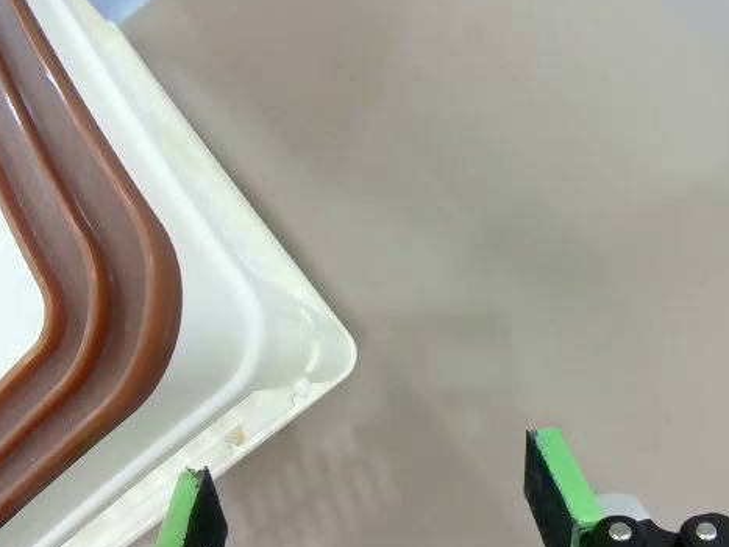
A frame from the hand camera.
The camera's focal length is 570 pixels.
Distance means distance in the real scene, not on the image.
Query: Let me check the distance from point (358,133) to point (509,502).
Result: The estimated distance from point (509,502) to point (358,133) is 19.4 cm.
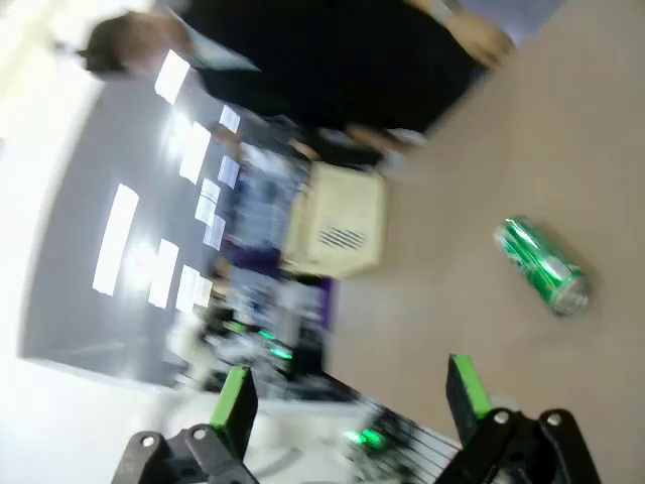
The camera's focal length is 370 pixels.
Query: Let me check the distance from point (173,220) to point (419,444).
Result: The estimated distance from point (419,444) to point (173,220) is 431.4 cm.
